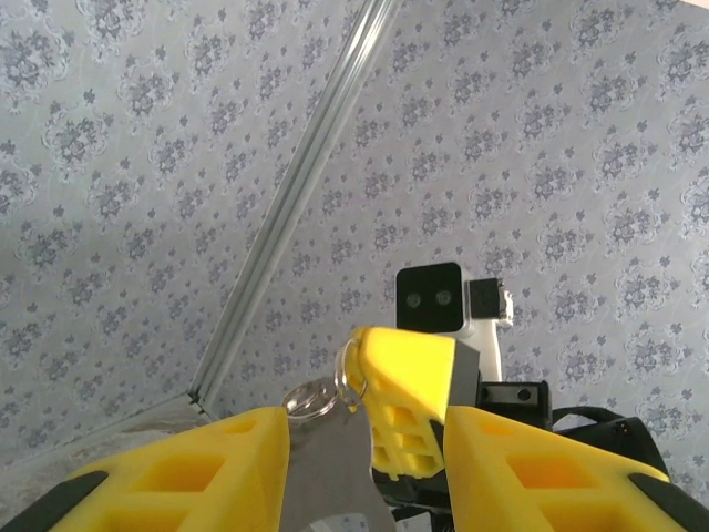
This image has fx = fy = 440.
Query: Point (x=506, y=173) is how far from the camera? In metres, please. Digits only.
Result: 0.626
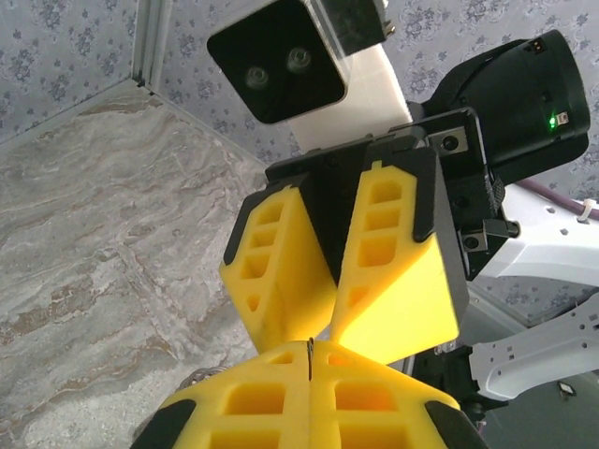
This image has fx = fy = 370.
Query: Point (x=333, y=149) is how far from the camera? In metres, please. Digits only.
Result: 0.151
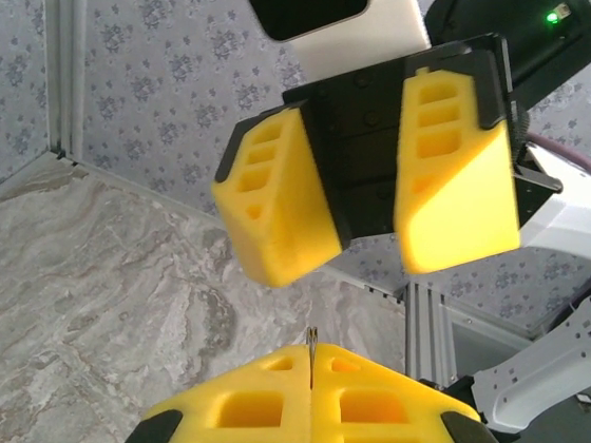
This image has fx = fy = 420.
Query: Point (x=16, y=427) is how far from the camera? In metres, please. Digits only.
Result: 0.452
